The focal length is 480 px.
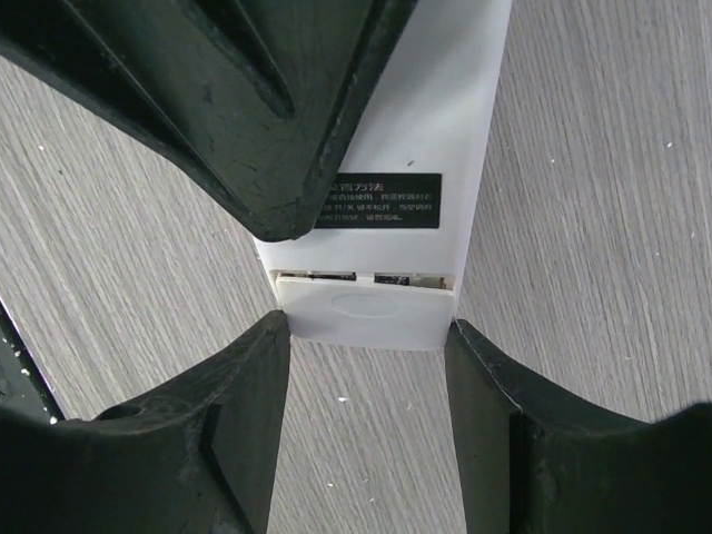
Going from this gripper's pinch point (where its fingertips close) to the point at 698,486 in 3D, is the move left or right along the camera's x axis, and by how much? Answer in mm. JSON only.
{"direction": "right", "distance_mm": 22}

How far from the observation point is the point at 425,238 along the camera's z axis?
11.5cm

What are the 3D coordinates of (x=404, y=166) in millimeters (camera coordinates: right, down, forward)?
(10, -21, 100)

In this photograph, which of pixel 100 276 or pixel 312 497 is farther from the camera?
pixel 312 497

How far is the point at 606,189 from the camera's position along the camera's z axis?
210mm

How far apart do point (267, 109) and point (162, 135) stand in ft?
0.060

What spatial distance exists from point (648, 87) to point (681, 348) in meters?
0.128

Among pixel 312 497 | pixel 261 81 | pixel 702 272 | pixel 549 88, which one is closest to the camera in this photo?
pixel 261 81

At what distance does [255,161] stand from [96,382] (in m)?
0.191

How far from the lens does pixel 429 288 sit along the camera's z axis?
0.426 feet

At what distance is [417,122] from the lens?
0.301 feet

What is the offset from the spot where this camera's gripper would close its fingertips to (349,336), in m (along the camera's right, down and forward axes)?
(-0.006, 0.004, 0.000)

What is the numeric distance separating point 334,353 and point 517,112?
0.444 feet

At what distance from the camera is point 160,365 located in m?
0.229

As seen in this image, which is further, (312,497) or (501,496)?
(312,497)

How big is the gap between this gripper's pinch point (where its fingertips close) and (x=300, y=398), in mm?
102

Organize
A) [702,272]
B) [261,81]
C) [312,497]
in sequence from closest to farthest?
[261,81] < [702,272] < [312,497]

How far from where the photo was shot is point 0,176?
20.6 centimetres

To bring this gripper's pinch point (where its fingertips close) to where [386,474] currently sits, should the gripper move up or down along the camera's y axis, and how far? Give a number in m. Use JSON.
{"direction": "down", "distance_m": 0.090}

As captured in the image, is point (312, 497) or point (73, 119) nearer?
point (73, 119)

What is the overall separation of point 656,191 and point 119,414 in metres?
0.227

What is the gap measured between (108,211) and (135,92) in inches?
5.98

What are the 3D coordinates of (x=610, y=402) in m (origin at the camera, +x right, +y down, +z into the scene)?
(0.130, 0.069, 0.238)

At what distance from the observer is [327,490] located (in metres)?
0.248

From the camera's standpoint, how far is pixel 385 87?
0.288 feet

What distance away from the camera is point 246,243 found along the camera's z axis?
0.215 metres

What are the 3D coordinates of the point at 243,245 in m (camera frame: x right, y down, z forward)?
(-0.050, -0.010, 0.215)
